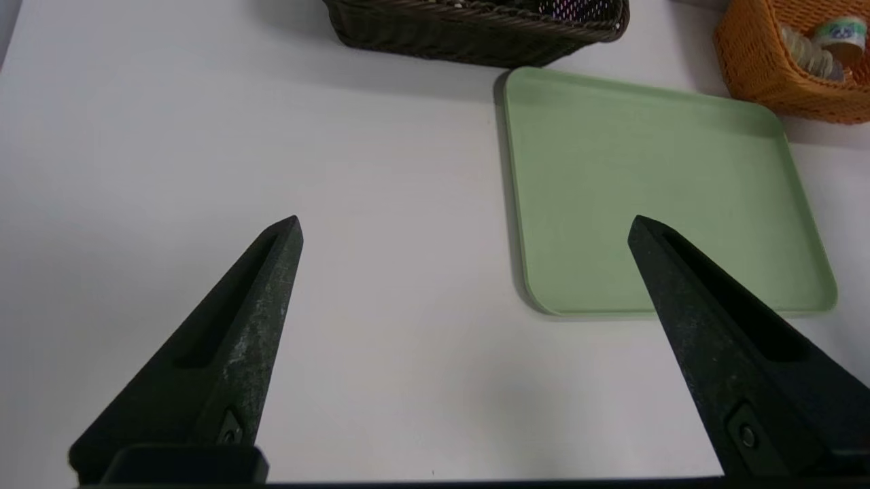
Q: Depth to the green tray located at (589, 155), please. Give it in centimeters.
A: 46.1 cm.
